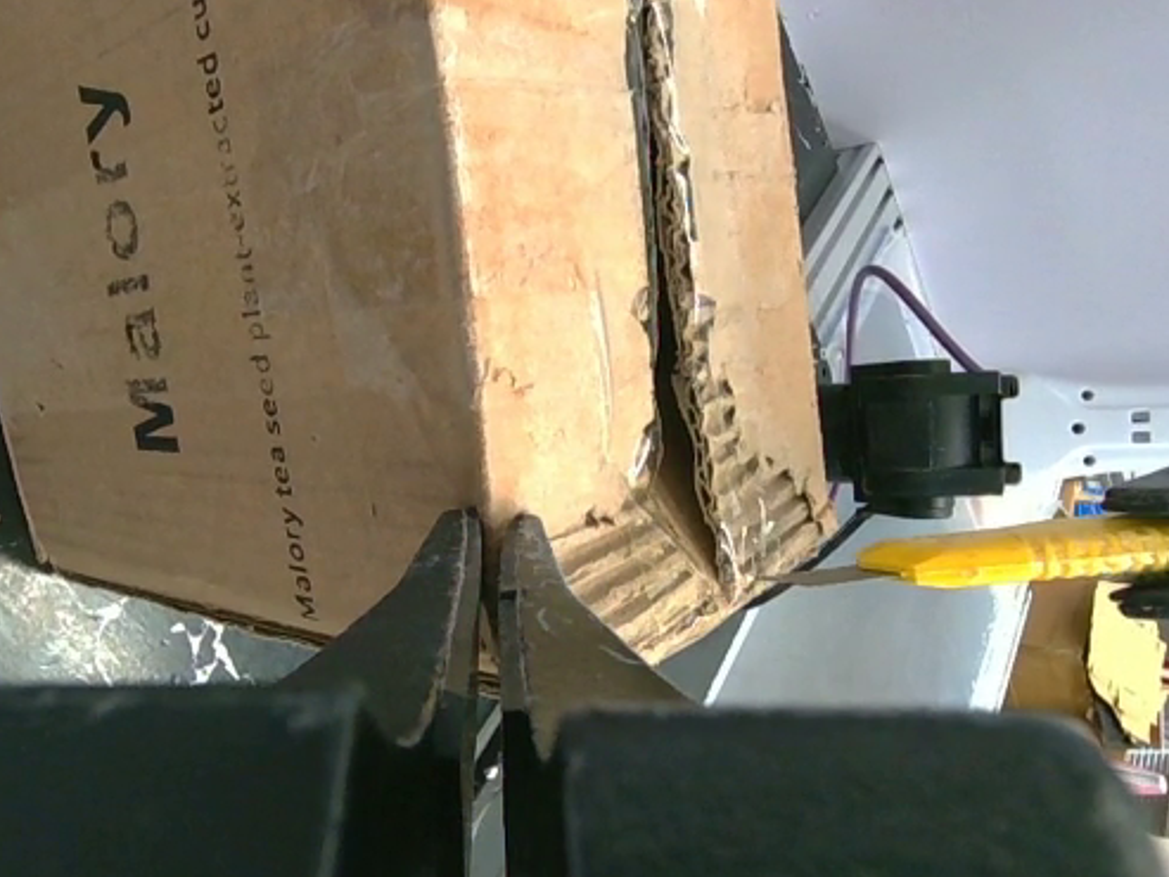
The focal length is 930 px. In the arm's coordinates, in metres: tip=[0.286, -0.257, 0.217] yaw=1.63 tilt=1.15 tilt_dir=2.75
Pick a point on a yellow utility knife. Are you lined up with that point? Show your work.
Yellow utility knife: at (1099, 546)
Going straight down, the gripper lands at: (65, 515)
Error right in the picture ≈ 0.096 m
Error up in the picture ≈ -0.002 m
Picture right, in the arm's axes = (cos(yaw), sin(yaw)) = (cos(1.63), sin(1.63)) = (-0.059, 0.998)
Picture up, in the arm's axes = (-sin(yaw), cos(yaw)) = (-0.998, -0.059)
Move = error right * picture right + error up * picture up = 0.096 * (-0.059, 0.998) + (-0.002) * (-0.998, -0.059) = (-0.004, 0.096) m
Target = tip + move = (0.286, -0.257) + (-0.004, 0.096) = (0.282, -0.161) m
Length of the move = sqrt((-0.004)^2 + 0.096^2) = 0.096 m
Lined up (within 0.02 m)? 0.096 >= 0.02, so no
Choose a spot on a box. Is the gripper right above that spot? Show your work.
Box: at (378, 202)
Going straight down, the gripper lands at: (65, 515)
Error right in the picture ≈ -0.023 m, after correcting for the viewing angle (in raw pixels, the point is right of the landing spot)
Error up in the picture ≈ 0.049 m
Picture right, in the arm's axes = (cos(yaw), sin(yaw)) = (cos(1.63), sin(1.63)) = (-0.059, 0.998)
Picture up, in the arm's axes = (-sin(yaw), cos(yaw)) = (-0.998, -0.059)
Move = error right * picture right + error up * picture up = -0.023 * (-0.059, 0.998) + 0.049 * (-0.998, -0.059) = (-0.048, -0.026) m
Target = tip + move = (0.286, -0.257) + (-0.048, -0.026) = (0.238, -0.283) m
Length of the move = sqrt((-0.048)^2 + (-0.026)^2) = 0.055 m
Lined up (within 0.02 m)? 0.055 >= 0.02, so no
